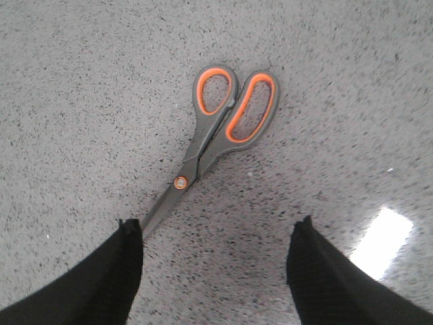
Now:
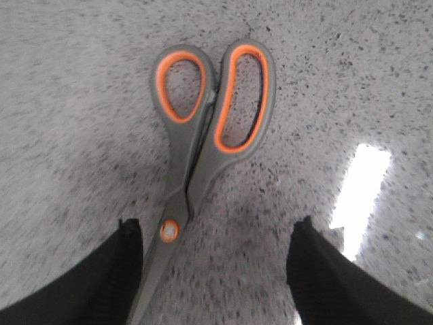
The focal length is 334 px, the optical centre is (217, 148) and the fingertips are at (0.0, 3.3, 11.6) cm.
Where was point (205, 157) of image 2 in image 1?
[216, 141]
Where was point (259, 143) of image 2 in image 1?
[255, 141]
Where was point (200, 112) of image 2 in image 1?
[221, 111]
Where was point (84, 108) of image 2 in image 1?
[145, 91]
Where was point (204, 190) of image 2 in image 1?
[210, 161]
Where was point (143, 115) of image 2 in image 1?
[183, 105]
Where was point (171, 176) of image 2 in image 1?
[191, 148]
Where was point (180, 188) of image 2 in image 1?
[195, 157]
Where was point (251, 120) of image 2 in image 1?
[254, 125]
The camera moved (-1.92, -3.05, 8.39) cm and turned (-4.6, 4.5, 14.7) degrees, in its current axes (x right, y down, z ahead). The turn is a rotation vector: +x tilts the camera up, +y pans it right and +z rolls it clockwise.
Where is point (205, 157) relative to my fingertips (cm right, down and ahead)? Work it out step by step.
In image 1: (216, 141)
Lens distortion: small
Corrected for the turn = (216, 141) rotated by (4.6, -4.5, -14.7) degrees = (185, 118)
Parallax in y = 118 - 157 = -39 px
Pixels from centre = 118 - 148 = -30 px
Depth = (focal length · move down - pixels from centre · move ahead) / parallax = (334 · (-3.05) - (-30) · 8.39) / (-39) = (-1018.7 - (-251.7)) / (-39) = -767 / (-39) = 19.7 cm
Right of the camera = (x - centre x) · depth / focal length = (205 - 217) · 19.7 / 334 = -0.7 cm
Down from the camera = (y - centre y) · depth / focal length = (157 - 148) · 19.7 / 334 = 0.5 cm
From the fingertips = (right, down, depth) - fingertips = (-0.7, 0.5, 19.7) - (0.0, 3.3, 11.6) = (-0.7, -2.8, 8.1) cm
If I closed now, would that point be between the fingertips? no
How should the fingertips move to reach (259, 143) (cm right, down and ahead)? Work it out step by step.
In image 1: (255, 141)
Lens distortion: small
Corrected for the turn = (255, 141) rotated by (4.6, -4.5, -14.7) degrees = (223, 108)
Parallax in x = 223 - 259 = -36 px
Pixels from centre = 223 - 217 = 6 px
Depth = (focal length · move right - pixels from centre · move ahead) / parallax = (334 · (-1.92) - 6 · 8.39) / (-36) = (-641.28 - 50.34) / (-36) = -691.62 / (-36) = 19.2 cm
Right of the camera = (x - centre x) · depth / focal length = (259 - 217) · 19.2 / 334 = 2.4 cm
Down from the camera = (y - centre y) · depth / focal length = (143 - 148) · 19.2 / 334 = -0.3 cm
From the fingertips = (right, down, depth) - fingertips = (2.4, -0.3, 19.2) - (0.0, 3.3, 11.6) = (2.4, -3.6, 7.6) cm
If I closed now, would that point be between the fingertips? no
